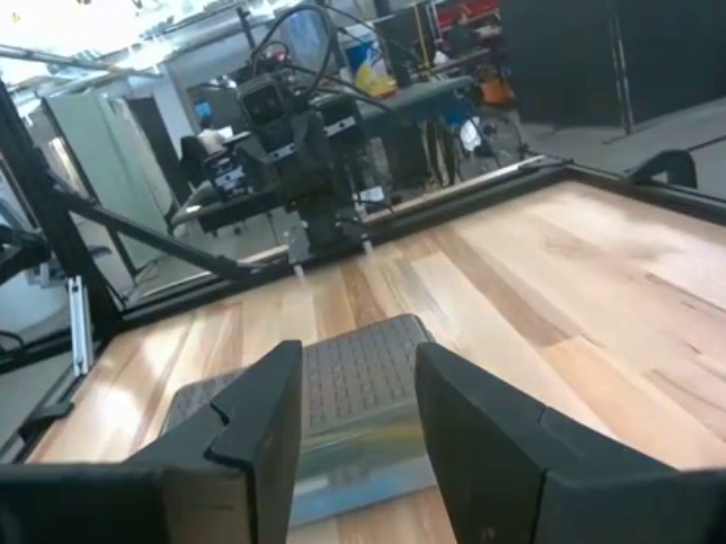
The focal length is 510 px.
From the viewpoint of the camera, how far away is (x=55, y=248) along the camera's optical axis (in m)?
0.703

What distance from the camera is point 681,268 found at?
1.480 ft

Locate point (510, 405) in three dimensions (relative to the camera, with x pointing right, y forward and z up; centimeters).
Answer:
(2.2, 7.8, -2.0)

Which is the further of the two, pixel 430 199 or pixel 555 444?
pixel 430 199

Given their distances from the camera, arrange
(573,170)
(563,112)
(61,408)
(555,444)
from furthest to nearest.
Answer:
(563,112), (573,170), (61,408), (555,444)

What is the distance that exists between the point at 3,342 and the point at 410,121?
101.0 centimetres

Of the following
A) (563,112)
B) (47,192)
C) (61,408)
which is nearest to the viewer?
(61,408)

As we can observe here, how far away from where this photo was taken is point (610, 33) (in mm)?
3726

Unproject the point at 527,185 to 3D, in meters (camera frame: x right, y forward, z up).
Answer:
(0.241, 0.783, 0.128)

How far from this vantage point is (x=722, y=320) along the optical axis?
377 millimetres

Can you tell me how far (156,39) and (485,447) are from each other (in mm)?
4782

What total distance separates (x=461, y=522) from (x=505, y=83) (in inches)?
198.72

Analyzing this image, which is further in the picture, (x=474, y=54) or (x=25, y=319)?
(x=474, y=54)

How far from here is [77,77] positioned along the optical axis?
13.117ft

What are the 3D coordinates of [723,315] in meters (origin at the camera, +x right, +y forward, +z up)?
(0.251, 0.382, -0.031)

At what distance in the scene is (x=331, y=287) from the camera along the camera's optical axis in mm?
661

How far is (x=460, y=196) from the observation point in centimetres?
80.9

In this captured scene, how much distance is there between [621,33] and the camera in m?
3.683

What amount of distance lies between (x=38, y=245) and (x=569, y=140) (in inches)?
161.67

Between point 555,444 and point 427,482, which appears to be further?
point 427,482

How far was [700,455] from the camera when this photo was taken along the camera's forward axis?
286 mm

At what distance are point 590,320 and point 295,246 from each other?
459mm

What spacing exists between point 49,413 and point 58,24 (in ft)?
14.534
